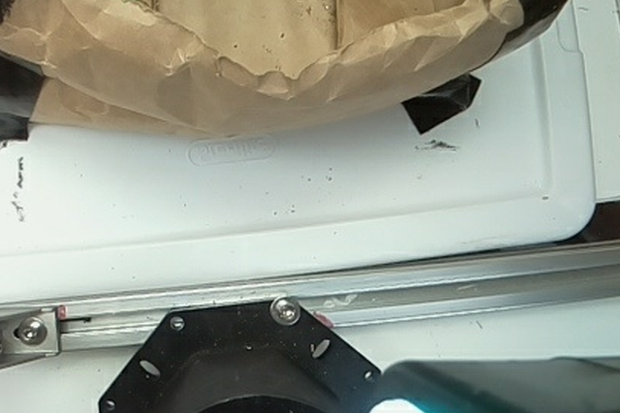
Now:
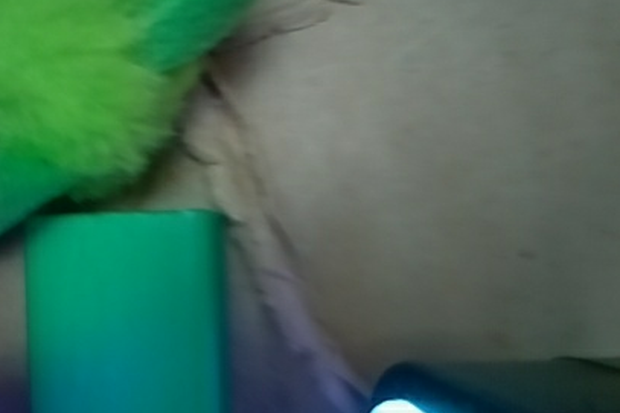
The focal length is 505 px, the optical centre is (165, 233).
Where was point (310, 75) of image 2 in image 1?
out of view
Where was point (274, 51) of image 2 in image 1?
out of view
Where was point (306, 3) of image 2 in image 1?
out of view
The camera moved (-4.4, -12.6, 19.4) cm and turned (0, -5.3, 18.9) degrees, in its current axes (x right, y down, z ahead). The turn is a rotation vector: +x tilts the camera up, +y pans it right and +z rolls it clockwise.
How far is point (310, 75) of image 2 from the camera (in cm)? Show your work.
In image 1: out of view, so can't triangulate
Estimated depth ≈ 10.1 cm
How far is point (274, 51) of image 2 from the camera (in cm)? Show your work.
In image 1: out of view, so can't triangulate
Estimated depth ≈ 10.1 cm
